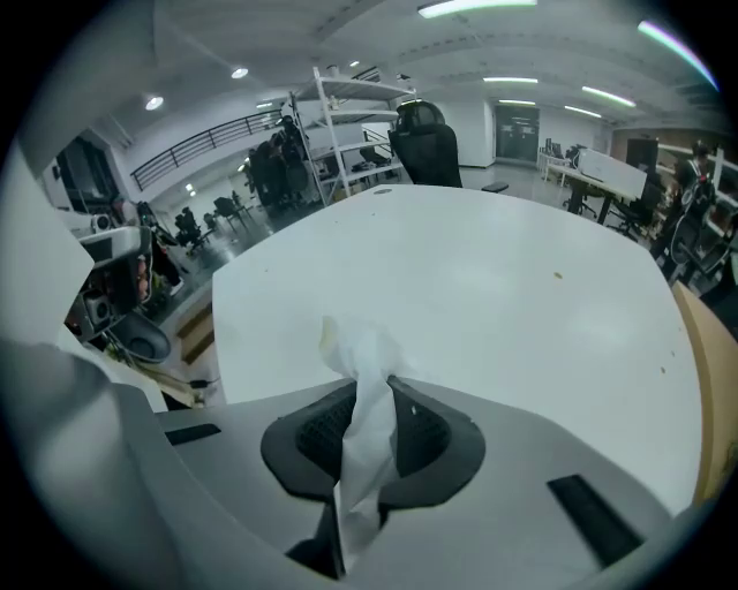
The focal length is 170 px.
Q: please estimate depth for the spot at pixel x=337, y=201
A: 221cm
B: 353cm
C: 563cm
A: A
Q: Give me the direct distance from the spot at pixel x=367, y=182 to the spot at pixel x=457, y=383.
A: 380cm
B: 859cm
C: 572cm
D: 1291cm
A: A
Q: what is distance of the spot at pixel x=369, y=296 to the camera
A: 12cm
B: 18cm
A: B
